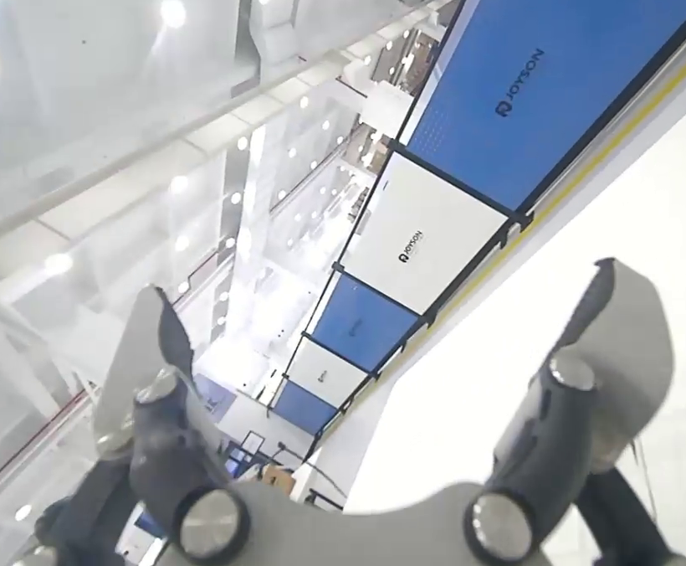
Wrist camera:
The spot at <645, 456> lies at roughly 21.6 centimetres from the camera.
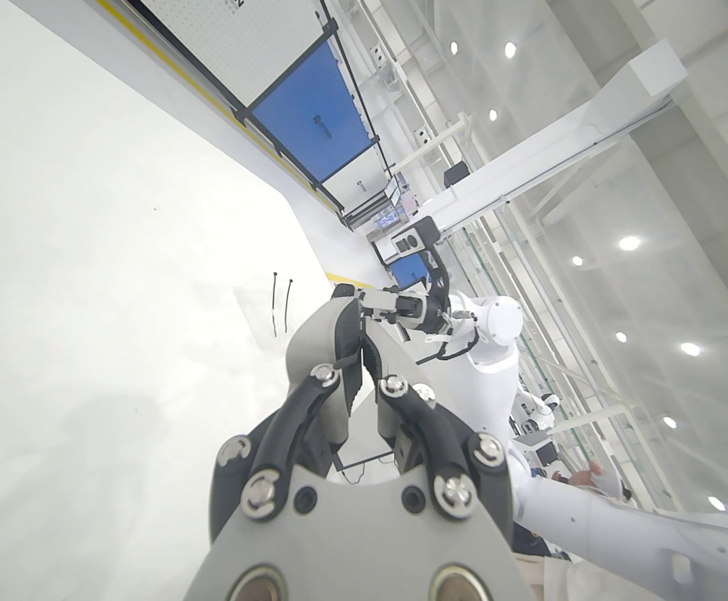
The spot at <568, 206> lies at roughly 323.4 centimetres from the camera.
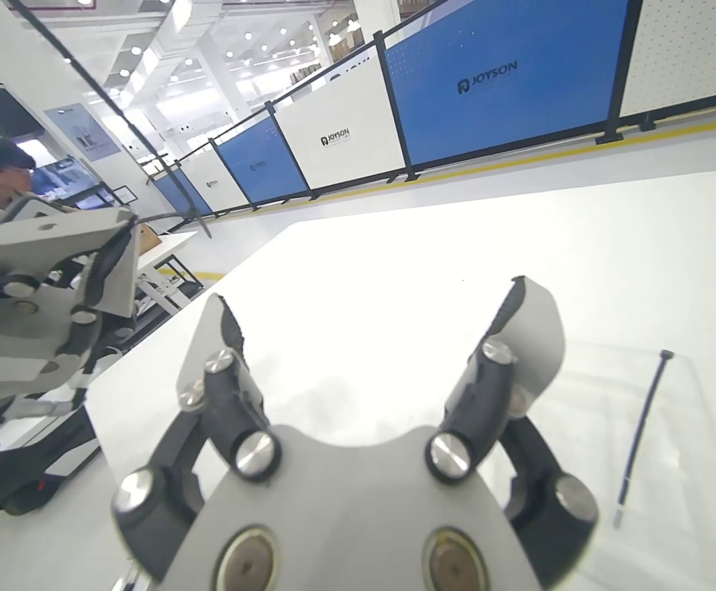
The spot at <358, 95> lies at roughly 206.1 centimetres from the camera.
